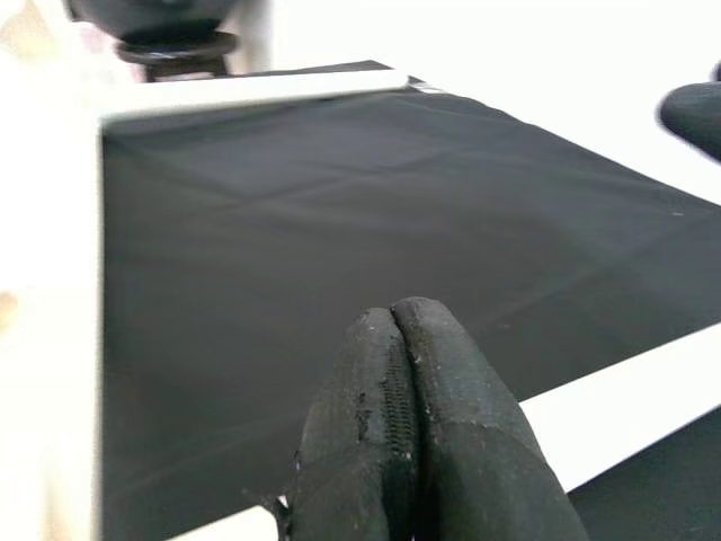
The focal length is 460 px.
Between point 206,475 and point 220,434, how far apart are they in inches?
0.85

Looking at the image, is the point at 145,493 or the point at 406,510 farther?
the point at 145,493

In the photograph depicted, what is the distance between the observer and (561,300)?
30.8 cm

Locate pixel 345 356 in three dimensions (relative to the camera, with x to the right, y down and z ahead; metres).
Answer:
(-0.003, 0.014, 0.076)

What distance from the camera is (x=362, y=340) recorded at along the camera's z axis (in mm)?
76

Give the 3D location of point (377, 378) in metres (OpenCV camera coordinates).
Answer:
(0.002, 0.015, 0.066)

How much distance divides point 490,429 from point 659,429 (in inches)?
8.11

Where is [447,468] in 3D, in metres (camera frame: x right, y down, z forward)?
(0.011, 0.024, 0.057)

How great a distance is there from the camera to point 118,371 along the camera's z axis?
0.829 feet

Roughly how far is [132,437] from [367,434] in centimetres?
20.4

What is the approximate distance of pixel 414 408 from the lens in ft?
0.211

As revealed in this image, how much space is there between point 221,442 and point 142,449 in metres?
0.036

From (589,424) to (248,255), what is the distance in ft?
0.834

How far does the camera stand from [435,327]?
0.077 m

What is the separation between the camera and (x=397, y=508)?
5.7 cm

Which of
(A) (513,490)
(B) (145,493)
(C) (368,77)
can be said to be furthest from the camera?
(C) (368,77)

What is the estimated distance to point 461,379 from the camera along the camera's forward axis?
6.6 centimetres

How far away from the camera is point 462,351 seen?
72 millimetres

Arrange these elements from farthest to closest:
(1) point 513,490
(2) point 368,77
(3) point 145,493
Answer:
(2) point 368,77 > (3) point 145,493 > (1) point 513,490

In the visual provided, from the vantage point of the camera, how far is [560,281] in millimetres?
326

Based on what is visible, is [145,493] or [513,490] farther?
[145,493]

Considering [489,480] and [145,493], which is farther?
[145,493]

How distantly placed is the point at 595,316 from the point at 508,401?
0.860 feet
